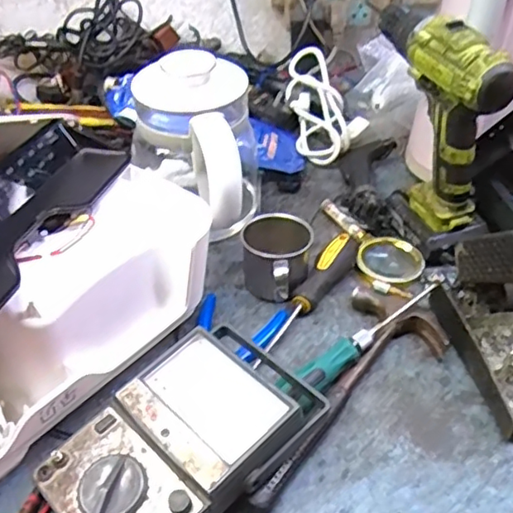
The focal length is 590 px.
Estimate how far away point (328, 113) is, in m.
0.783
